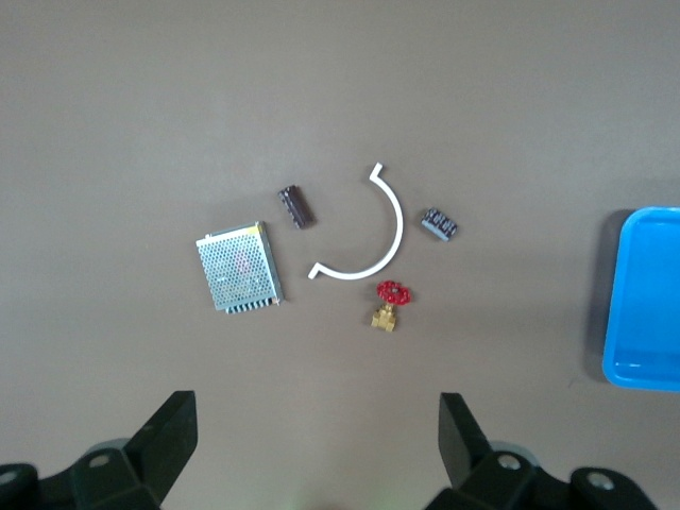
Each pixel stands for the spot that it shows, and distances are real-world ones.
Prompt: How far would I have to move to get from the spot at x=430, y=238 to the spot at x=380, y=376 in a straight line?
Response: About 23.4 centimeters

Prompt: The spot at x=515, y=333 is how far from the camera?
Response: About 63.1 centimeters

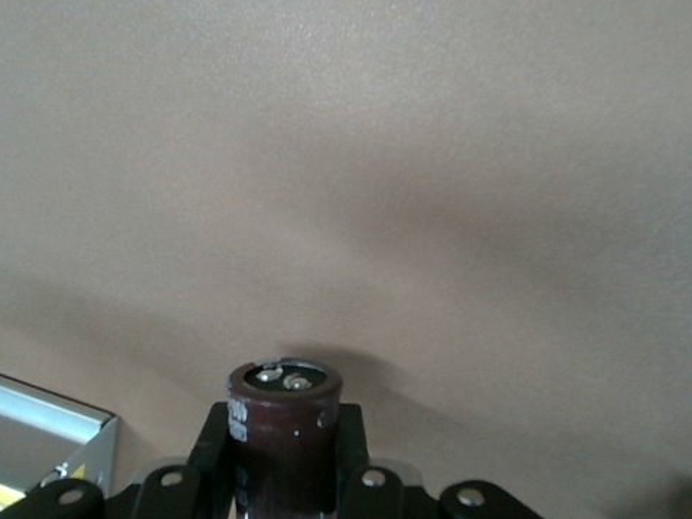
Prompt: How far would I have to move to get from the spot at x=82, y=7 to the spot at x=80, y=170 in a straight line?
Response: About 4.9 centimeters

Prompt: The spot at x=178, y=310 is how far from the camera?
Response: About 17.8 centimeters

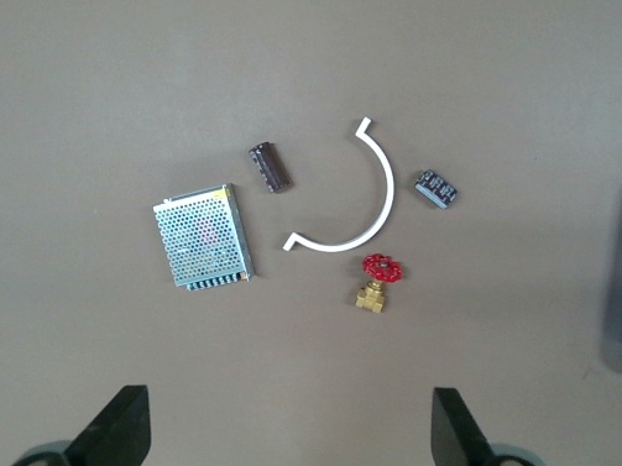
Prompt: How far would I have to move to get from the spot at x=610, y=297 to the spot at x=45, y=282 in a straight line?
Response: About 77.7 centimeters

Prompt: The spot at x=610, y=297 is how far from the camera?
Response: About 61.3 centimeters

